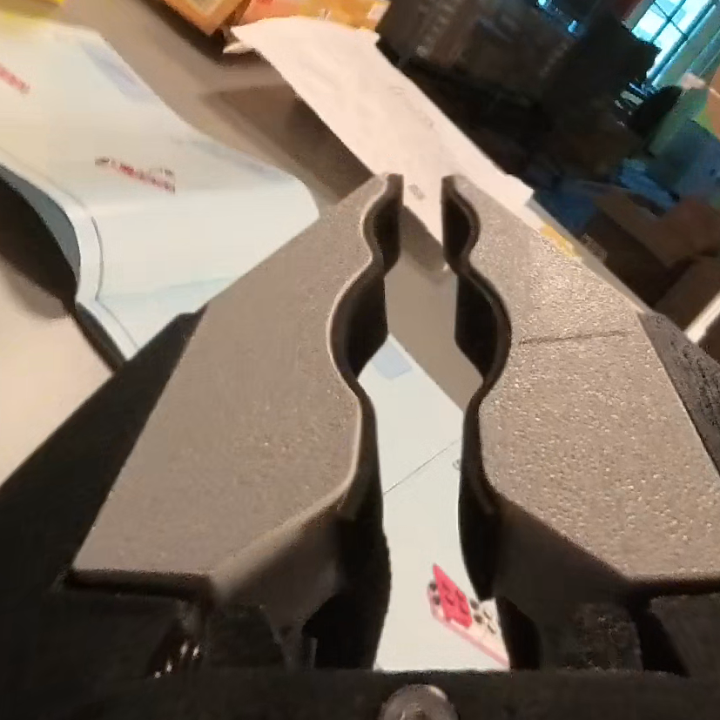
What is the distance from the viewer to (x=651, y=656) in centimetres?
6.4

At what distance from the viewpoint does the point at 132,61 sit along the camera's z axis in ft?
1.232

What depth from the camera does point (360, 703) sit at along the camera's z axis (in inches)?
2.25

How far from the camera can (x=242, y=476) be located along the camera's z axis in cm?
7.8

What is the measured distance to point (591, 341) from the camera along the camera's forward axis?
9.0 centimetres

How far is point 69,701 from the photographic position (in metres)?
0.063

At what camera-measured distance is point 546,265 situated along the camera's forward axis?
0.102 meters

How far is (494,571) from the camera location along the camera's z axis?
0.081 metres
